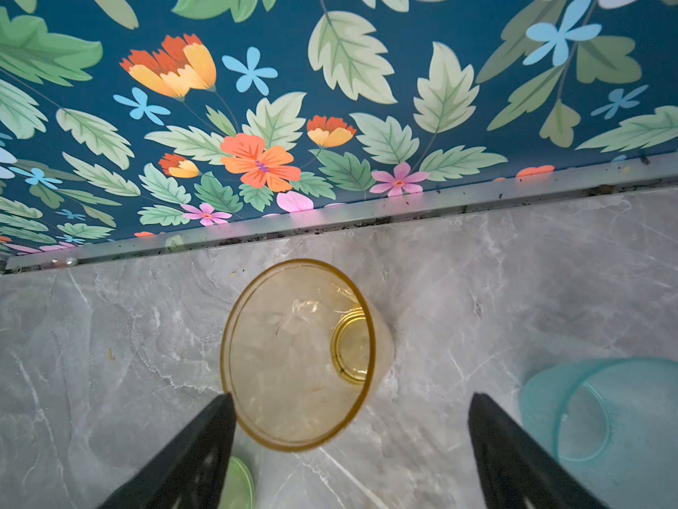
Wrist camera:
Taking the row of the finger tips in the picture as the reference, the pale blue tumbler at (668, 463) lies below it.
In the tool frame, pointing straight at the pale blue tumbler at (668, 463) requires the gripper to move down.
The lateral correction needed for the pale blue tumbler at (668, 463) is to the right.
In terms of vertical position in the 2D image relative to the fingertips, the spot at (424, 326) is further up.
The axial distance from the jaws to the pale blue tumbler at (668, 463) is 4 centimeters.
